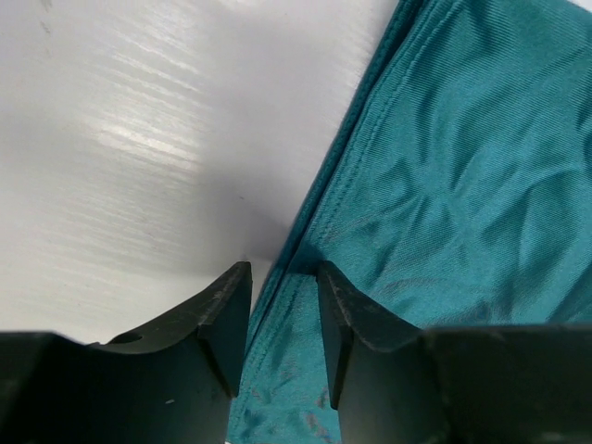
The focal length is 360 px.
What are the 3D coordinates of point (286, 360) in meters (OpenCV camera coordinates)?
(-0.004, 0.066, 0.173)

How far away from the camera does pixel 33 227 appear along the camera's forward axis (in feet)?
0.439

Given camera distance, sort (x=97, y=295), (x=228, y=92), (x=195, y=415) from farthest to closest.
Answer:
1. (x=97, y=295)
2. (x=228, y=92)
3. (x=195, y=415)

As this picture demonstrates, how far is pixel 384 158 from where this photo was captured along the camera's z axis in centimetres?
13.3

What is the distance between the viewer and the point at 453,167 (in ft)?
0.452

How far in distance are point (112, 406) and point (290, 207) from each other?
0.322 feet

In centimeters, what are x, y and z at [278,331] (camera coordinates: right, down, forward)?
(-0.8, 5.0, 16.5)

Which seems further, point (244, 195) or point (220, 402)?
point (244, 195)

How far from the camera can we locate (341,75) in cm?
12.0

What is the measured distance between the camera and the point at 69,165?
0.125 m

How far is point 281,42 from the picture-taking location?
114mm

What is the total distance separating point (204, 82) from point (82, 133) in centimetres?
4.4

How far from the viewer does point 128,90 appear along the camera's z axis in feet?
0.381

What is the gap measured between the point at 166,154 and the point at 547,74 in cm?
13.6

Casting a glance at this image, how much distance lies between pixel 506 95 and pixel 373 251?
7.5 cm

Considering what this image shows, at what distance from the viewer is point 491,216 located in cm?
14.8

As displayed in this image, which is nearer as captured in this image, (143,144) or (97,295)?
(143,144)

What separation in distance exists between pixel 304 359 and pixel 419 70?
0.133 metres

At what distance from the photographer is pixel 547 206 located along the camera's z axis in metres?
0.148

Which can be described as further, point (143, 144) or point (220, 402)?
point (143, 144)

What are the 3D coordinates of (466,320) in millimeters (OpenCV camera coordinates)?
(83, 48, 173)

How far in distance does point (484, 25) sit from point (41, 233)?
0.171m

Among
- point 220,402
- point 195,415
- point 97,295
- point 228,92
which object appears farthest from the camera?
point 97,295
